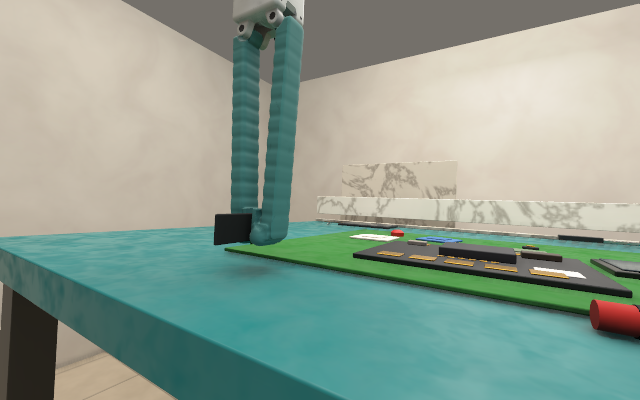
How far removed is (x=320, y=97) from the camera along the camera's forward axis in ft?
7.86

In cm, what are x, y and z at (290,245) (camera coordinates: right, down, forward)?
(-5.5, 8.5, 53.8)

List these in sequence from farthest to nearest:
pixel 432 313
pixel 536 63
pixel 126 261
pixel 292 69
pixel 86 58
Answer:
1. pixel 536 63
2. pixel 86 58
3. pixel 126 261
4. pixel 292 69
5. pixel 432 313

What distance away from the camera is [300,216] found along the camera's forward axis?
8.069ft

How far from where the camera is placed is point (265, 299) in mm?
258

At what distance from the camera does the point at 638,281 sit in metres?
0.36

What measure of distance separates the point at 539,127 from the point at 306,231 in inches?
61.00

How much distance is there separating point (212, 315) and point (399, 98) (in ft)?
6.89

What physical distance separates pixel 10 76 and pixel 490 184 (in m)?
2.43

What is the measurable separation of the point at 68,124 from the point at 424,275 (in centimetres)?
175.2

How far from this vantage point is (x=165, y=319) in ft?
0.68

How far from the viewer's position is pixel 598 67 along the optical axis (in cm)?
149.4

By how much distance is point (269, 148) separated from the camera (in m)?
0.35

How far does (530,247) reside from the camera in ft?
2.04

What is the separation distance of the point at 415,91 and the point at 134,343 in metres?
2.12

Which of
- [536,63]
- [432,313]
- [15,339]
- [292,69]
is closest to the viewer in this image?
[432,313]

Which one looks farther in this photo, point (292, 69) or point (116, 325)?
point (292, 69)

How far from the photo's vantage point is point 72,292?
292mm

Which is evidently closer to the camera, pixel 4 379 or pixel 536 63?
pixel 4 379

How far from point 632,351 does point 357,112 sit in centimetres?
216.9

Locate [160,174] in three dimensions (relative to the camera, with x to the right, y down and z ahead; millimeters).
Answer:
(-981, -157, 1763)

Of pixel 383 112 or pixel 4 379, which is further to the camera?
pixel 383 112

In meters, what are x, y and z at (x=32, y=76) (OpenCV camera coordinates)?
(-1.274, -0.547, 1.269)
